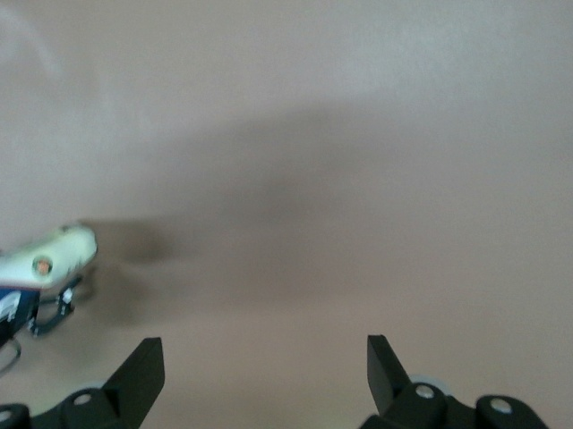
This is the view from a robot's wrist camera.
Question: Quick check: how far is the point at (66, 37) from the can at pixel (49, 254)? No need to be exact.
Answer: 312mm

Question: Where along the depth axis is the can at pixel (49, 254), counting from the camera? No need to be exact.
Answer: 499mm

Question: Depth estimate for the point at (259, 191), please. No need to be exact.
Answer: 519mm

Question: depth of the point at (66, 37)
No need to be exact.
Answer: 486mm

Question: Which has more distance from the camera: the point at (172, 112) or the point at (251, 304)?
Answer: The point at (251, 304)

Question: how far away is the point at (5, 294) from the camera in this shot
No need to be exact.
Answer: 459mm

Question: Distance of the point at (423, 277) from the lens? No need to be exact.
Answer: 523mm

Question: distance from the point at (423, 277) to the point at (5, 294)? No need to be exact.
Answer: 586mm

